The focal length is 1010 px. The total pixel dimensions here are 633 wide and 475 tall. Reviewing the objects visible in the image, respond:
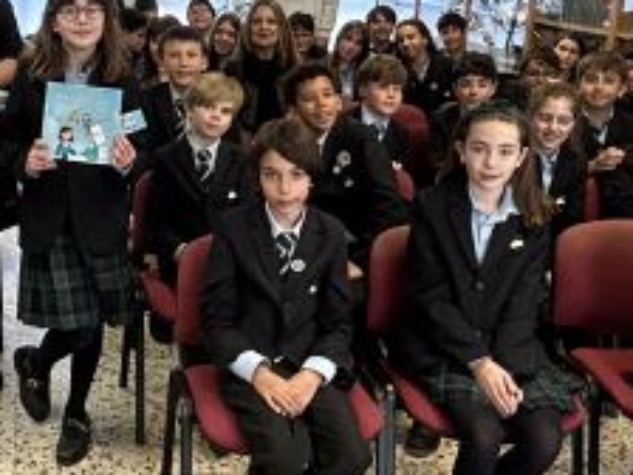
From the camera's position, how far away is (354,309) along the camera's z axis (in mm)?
2920

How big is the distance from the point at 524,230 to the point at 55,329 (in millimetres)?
1478

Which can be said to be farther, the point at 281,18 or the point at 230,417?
the point at 281,18

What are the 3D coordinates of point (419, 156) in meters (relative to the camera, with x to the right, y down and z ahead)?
(0.45, -0.37, 4.66)

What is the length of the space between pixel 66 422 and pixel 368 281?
1131 mm

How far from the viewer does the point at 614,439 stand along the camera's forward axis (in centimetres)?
375

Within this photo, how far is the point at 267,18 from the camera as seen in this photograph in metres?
5.01

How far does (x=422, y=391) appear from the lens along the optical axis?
9.04ft

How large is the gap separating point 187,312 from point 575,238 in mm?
1182

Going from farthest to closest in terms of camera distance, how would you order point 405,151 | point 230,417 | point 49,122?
point 405,151 → point 49,122 → point 230,417

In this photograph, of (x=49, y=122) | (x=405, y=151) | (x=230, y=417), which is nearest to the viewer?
(x=230, y=417)

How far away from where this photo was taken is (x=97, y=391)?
12.2 feet

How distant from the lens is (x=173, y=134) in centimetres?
364

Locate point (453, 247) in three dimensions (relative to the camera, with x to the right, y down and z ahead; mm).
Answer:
(357, 24, 2806)

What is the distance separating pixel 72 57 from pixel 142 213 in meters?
0.59

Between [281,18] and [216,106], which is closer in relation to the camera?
[216,106]

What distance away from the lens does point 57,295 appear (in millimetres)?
3165

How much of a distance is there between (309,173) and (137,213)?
94cm

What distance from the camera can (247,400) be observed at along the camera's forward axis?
2.57m

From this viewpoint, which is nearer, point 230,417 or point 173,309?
point 230,417

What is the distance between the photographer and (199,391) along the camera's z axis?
2.63m

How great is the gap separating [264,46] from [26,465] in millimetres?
2624

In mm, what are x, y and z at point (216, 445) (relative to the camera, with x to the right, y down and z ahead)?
(-254, 512, 2509)
